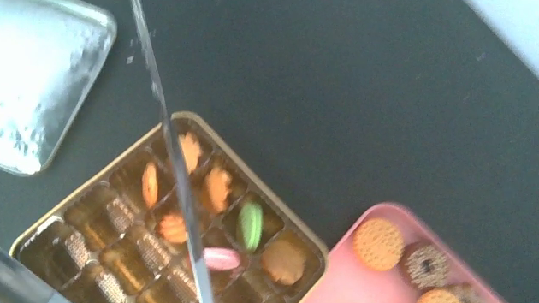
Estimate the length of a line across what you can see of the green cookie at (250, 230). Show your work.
Physical size ≈ 4.0 cm
Edges: (250, 202), (250, 252)
Apparent size = 252 - 202 = 50 px
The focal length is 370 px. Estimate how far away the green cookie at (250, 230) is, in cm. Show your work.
Depth = focal length * physical size / apparent size = 370 * 4.0 / 50 = 29.6 cm
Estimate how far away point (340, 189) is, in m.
0.369
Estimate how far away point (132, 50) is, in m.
0.387
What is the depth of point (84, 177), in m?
0.342
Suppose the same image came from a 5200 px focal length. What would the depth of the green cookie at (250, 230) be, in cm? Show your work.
Depth = focal length * physical size / apparent size = 5200 * 4.0 / 50 = 416.0 cm
